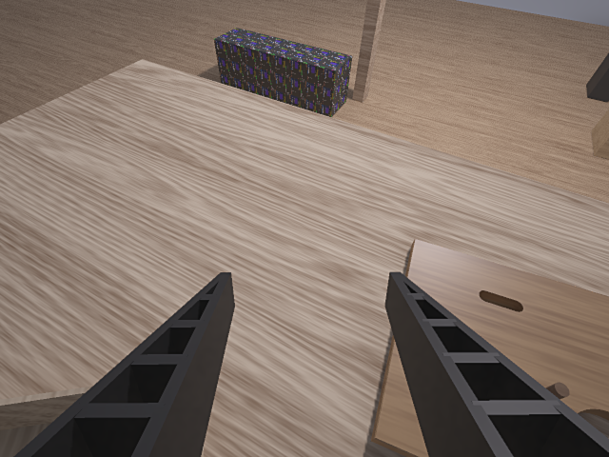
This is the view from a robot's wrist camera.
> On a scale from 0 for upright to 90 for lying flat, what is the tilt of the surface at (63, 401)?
1 degree
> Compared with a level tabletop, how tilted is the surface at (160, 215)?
0 degrees
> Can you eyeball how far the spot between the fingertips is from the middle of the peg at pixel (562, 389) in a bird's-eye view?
94 millimeters
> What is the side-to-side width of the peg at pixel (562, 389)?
5 millimeters
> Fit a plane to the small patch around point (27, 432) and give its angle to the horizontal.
0 degrees
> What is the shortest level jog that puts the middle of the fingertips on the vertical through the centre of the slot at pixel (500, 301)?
126 millimeters
